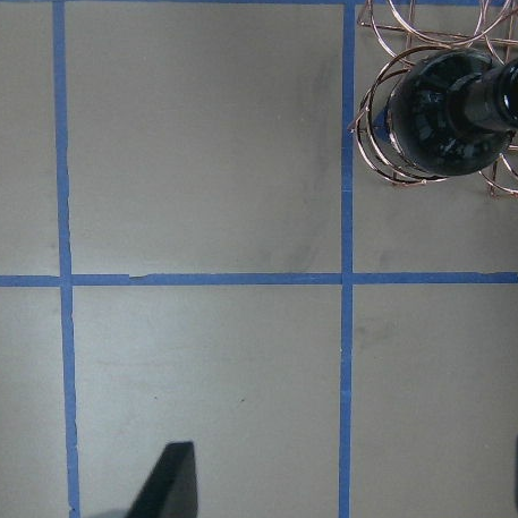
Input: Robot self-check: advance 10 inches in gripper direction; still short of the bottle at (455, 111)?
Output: no
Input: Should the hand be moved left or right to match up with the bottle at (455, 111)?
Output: right
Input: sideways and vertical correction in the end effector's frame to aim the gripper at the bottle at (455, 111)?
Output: right by 2.3 inches, up by 4.8 inches
